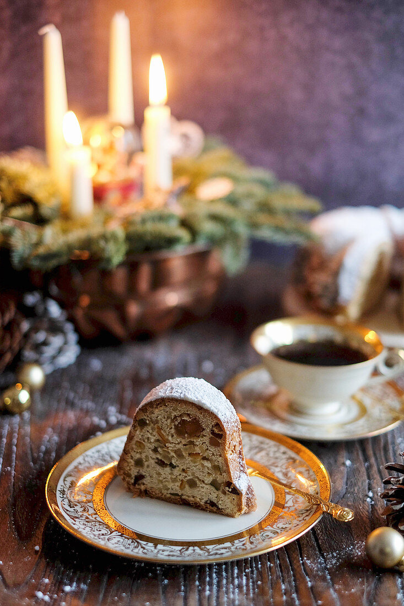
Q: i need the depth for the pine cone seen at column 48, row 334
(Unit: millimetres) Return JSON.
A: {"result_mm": 851}
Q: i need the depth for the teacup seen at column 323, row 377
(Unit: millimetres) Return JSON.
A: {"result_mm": 717}
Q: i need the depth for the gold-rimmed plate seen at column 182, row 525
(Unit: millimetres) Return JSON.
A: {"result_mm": 614}
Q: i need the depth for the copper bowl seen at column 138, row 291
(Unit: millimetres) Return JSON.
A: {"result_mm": 845}
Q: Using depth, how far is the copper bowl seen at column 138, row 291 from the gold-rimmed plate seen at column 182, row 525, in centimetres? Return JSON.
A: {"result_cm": 28.7}
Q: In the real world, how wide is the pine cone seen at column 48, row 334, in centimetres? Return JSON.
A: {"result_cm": 5.0}
